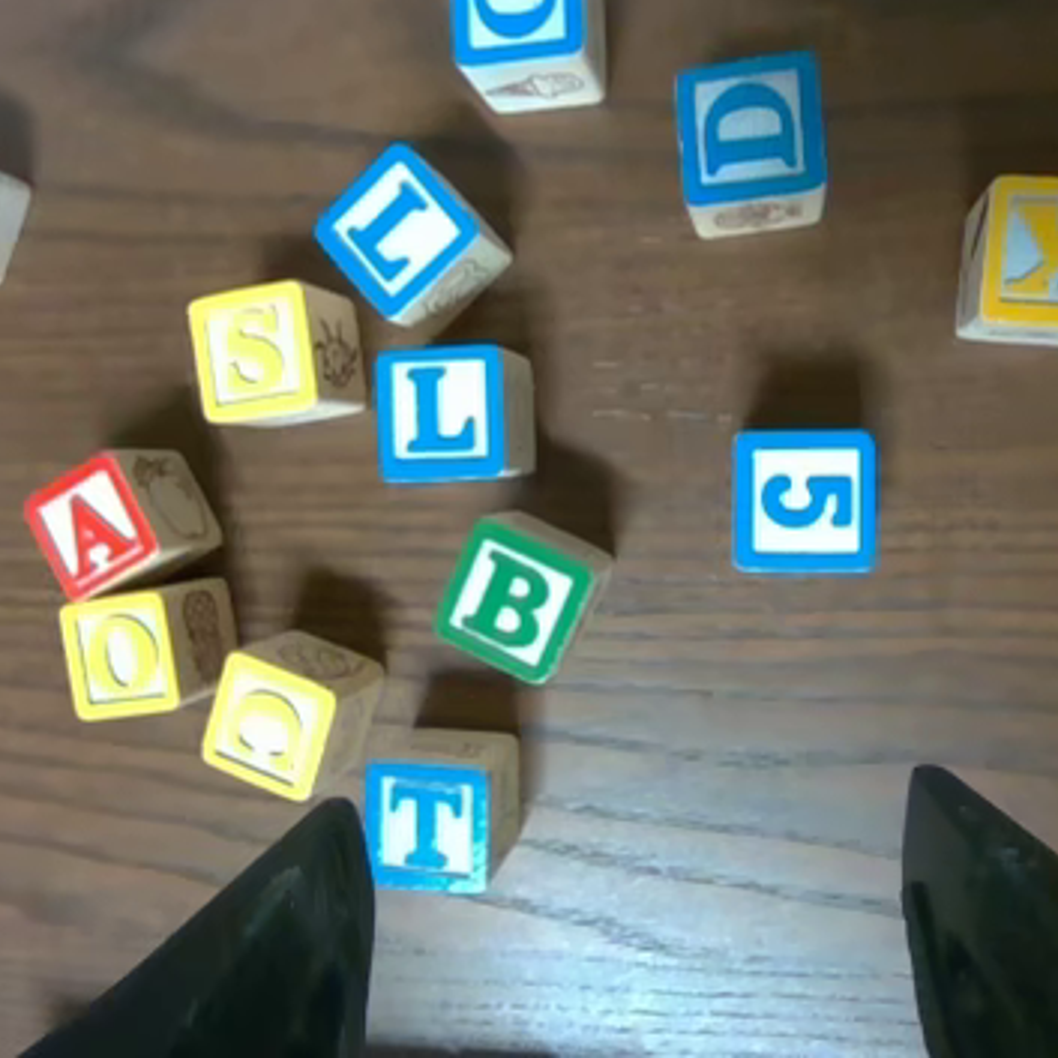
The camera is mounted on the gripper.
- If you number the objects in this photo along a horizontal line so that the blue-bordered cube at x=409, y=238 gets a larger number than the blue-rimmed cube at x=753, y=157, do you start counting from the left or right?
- right
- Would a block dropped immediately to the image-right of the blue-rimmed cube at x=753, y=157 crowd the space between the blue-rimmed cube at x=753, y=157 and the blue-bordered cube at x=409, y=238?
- no
